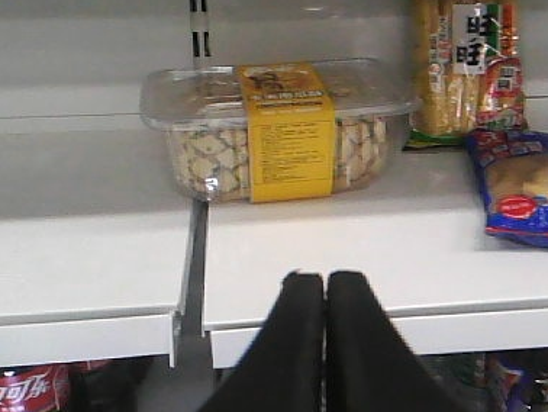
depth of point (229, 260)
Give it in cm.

approximately 54.9 centimetres

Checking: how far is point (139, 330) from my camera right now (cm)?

approximately 49.8 centimetres

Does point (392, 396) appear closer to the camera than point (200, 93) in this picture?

yes

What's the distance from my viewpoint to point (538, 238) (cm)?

approximately 52.7 centimetres

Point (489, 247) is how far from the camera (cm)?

approximately 54.8 centimetres

